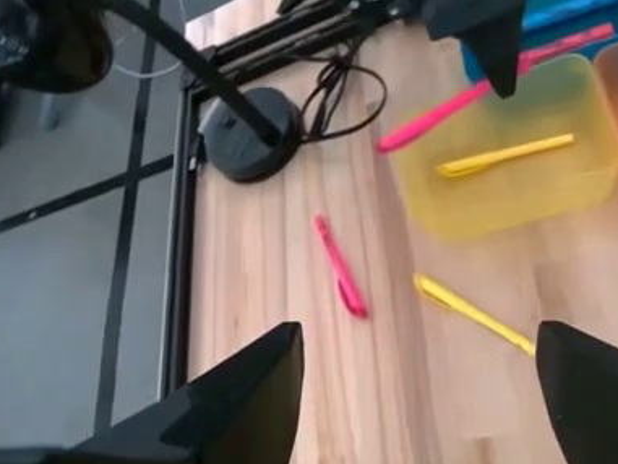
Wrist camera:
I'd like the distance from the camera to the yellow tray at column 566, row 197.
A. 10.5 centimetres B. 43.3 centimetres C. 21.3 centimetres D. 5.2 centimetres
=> B.
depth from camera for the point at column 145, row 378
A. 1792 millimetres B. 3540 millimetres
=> A.
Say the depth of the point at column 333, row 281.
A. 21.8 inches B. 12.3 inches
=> A.
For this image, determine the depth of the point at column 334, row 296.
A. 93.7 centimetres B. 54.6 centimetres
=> B.
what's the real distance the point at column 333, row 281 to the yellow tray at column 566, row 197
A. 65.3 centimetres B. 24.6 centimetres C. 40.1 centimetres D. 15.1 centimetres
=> B.
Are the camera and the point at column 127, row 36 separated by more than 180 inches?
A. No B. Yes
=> A.
